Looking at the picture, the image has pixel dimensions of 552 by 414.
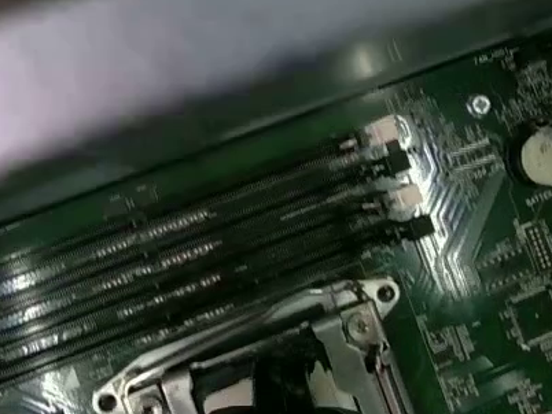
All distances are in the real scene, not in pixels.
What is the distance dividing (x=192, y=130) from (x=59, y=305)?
0.249ft

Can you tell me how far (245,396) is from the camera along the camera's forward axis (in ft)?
0.555

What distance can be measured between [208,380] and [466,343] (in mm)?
86

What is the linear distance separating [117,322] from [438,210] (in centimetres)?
11.1

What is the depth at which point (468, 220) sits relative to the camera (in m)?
0.186

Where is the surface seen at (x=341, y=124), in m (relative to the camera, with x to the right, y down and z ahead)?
(0.021, -0.027, 0.178)

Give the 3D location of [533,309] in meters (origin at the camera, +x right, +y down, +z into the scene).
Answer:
(0.086, 0.034, 0.189)

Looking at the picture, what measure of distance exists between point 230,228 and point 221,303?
0.024 m

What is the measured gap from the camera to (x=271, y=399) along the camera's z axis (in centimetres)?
12.2

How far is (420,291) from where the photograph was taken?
18.4cm

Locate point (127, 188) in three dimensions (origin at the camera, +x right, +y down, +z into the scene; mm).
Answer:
(-48, -6, 171)

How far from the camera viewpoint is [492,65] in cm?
18.6

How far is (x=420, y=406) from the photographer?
0.185 m

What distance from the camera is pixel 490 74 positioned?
0.610ft

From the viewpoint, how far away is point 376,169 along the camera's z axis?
0.170 meters

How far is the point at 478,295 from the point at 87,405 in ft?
0.432

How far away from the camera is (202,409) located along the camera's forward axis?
0.170 metres

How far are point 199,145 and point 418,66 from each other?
0.072 meters
